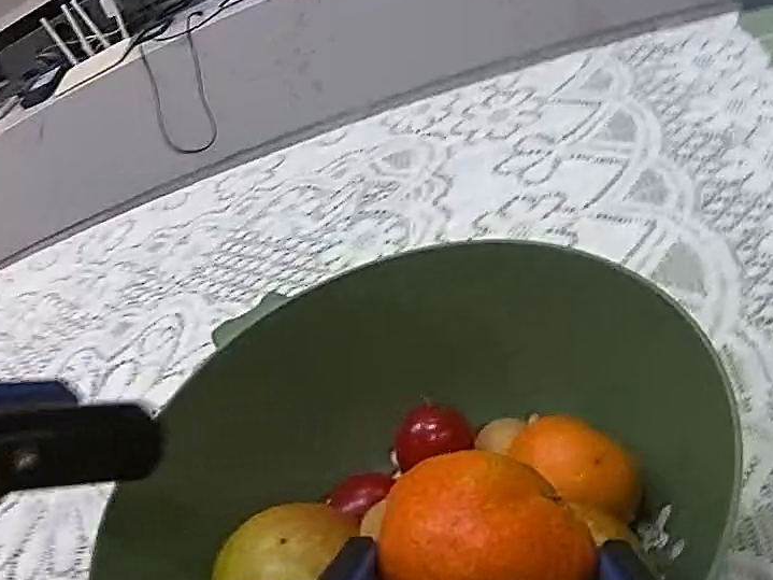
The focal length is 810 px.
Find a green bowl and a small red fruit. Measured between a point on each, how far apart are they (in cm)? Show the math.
Green bowl: at (492, 328), depth ≈ 29.2 cm
Small red fruit: at (433, 430), depth ≈ 29.4 cm
Gap across the image ≈ 4.3 cm
Depth gap = 29.4 − 29.2 = 0.2 cm
Total distance = √(gap across the image² + depth gap²) = √(4.3² + 0.2²) = 4.3 cm
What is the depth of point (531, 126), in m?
0.50
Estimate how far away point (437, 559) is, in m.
0.13
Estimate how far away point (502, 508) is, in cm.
13.6
